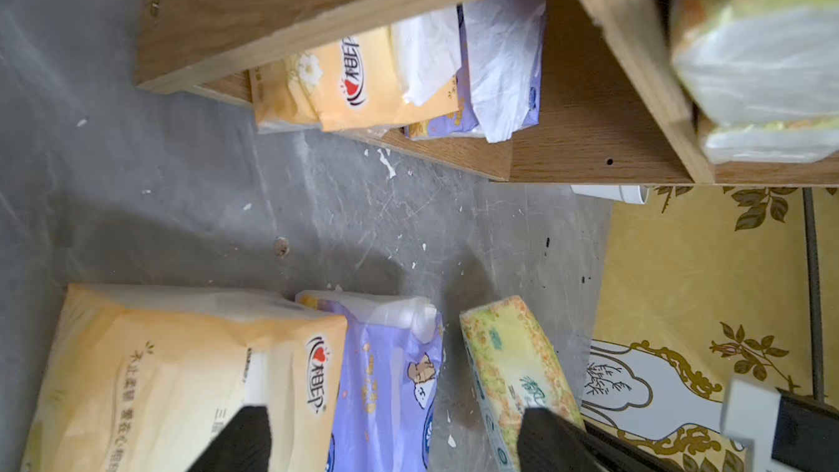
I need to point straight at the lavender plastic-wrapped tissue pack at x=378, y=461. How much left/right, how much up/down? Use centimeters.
0.4 left / 11.3 down
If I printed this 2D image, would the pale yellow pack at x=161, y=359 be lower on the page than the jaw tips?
no
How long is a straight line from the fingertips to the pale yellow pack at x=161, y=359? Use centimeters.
7.7
